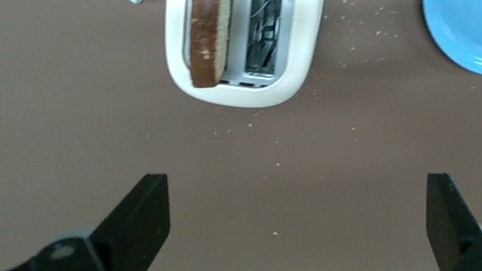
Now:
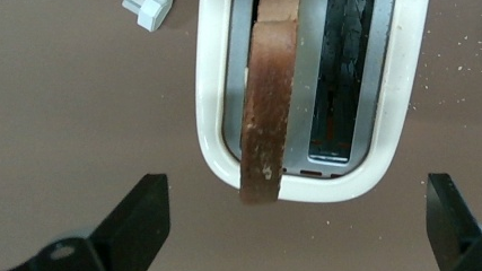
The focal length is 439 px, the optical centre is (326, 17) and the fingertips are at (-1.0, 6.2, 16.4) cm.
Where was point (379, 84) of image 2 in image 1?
[291, 17]
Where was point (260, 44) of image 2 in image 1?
out of view
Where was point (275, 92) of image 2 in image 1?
[210, 0]
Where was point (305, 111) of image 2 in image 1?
[240, 37]
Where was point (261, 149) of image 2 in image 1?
[201, 36]
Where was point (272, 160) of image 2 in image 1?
[209, 45]
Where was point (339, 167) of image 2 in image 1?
[267, 80]
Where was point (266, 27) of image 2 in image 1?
out of view
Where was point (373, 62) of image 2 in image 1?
[286, 3]
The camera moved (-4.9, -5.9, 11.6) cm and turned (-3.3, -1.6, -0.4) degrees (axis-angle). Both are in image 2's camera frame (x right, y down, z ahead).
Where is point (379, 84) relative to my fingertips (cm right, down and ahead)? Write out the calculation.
In image 1: (291, 17)
Lens distortion: small
With the camera's turn undone = (291, 17) rotated by (3.3, 1.6, 0.4) degrees = (303, -8)
Disparity in y = -8 - 84 = -92 px
Pixels from centre = -8 - 17 = -25 px
Depth = (focal length · move down - pixels from centre · move ahead) / disparity = (439 · (-5.9) - (-25) · 11.6) / (-92) = (-2590.1 - (-290)) / (-92) = -2300.1 / (-92) = 25.0 cm
Right of the camera = (x - centre x) · depth / focal length = (379 - 326) · 25.0 / 439 = 3.0 cm
Down from the camera = (y - centre y) · depth / focal length = (84 - 17) · 25.0 / 439 = 3.8 cm
From the fingertips = (right, down, depth) - fingertips = (3.0, 3.8, 25.0) - (-1.0, 6.2, 16.4) = (4.0, -2.4, 8.6) cm
Is that point where the fingertips would close? no
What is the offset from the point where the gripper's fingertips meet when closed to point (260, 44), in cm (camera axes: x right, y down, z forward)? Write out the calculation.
In image 1: out of view, so can't triangulate
Depth by eye ≈ 18.1 cm
Right of the camera = (x - centre x) · depth / focal length = (260 - 326) · 18.1 / 439 = -2.7 cm
Down from the camera = (y - centre y) · depth / focal length = (44 - 17) · 18.1 / 439 = 1.1 cm
From the fingertips = (right, down, depth) - fingertips = (-2.7, 1.1, 18.1) - (-1.0, 6.2, 16.4) = (-1.7, -5.1, 1.7) cm
Is that point where the fingertips would close? no
